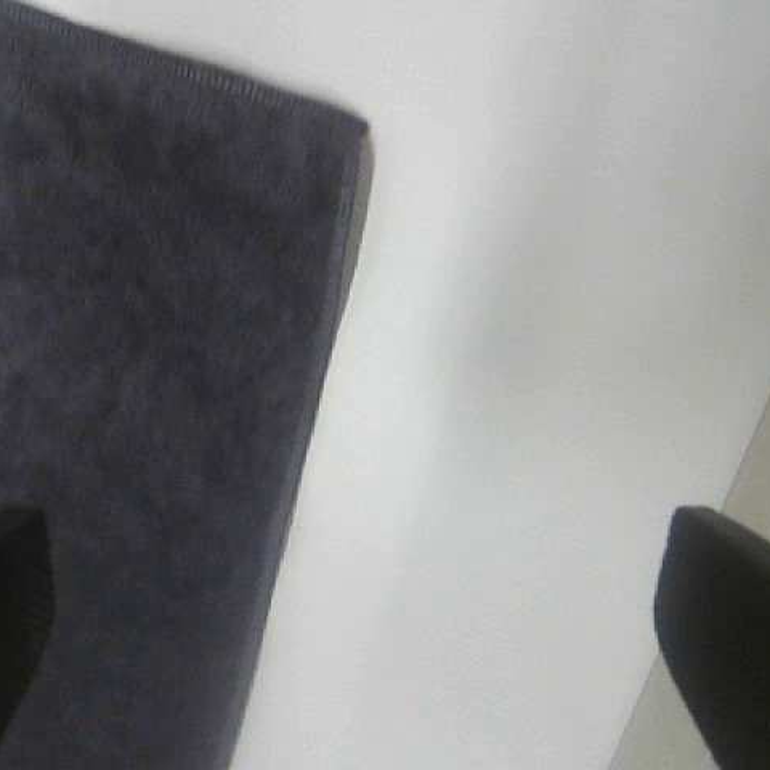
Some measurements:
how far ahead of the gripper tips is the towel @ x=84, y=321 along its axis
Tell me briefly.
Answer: For the fingertips to be even with the towel @ x=84, y=321, the arm must advance 6.8 in.
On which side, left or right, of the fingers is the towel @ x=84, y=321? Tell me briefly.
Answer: In this image, the towel @ x=84, y=321 sits on the gripper's left.
